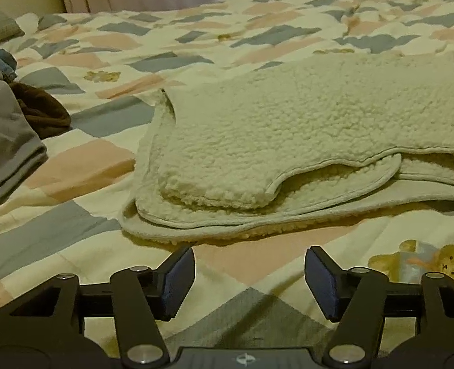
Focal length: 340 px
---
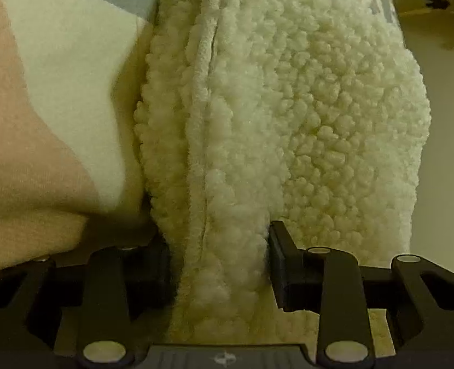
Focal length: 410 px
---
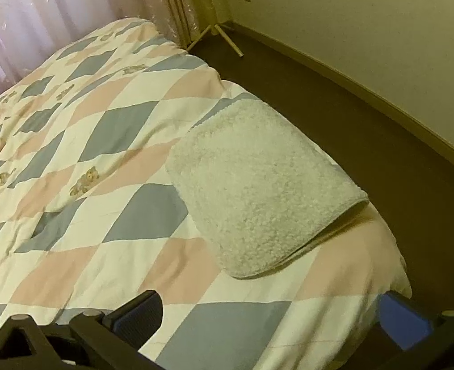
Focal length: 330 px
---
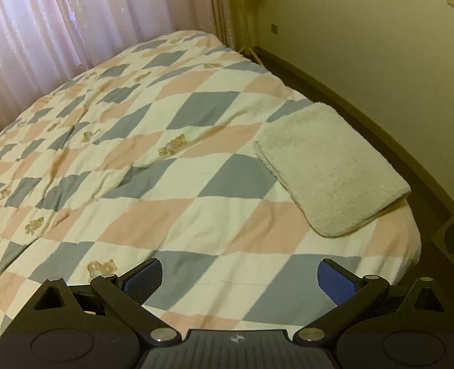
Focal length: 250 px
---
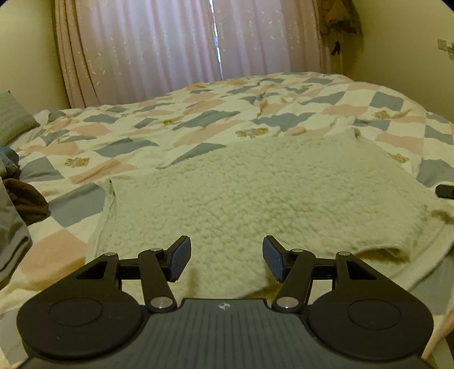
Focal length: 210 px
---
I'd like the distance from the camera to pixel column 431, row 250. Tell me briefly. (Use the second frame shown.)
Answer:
Somewhere near 1829 mm.
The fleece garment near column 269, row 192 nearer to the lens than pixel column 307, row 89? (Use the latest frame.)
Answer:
yes
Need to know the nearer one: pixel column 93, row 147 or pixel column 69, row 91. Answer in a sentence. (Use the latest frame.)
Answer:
The closer one is pixel column 93, row 147.
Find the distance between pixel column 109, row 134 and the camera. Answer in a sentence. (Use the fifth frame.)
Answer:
The depth is 671 mm.
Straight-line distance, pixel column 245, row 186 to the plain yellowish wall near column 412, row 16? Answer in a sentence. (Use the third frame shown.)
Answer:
It comes to 1072 mm.
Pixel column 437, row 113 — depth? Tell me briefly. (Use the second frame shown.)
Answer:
2033 mm.
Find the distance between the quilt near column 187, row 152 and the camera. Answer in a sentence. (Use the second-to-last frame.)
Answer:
I'd estimate 632 mm.
